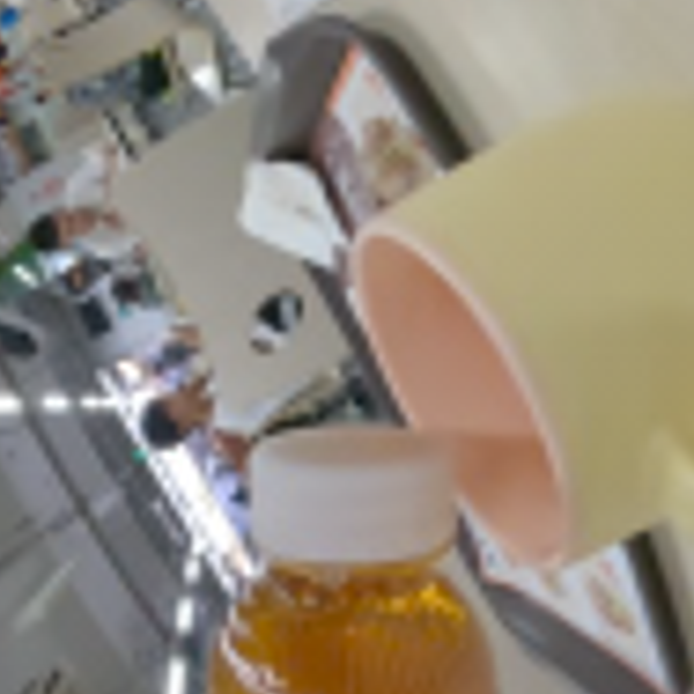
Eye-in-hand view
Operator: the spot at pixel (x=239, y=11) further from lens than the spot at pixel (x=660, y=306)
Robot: Yep.
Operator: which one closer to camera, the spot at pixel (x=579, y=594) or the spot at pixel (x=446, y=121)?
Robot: spot at pixel (x=446, y=121)
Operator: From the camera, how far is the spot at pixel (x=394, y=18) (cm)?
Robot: 24.4
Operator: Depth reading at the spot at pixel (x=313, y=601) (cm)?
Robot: 9.2
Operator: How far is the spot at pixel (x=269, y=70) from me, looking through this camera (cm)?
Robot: 32.7
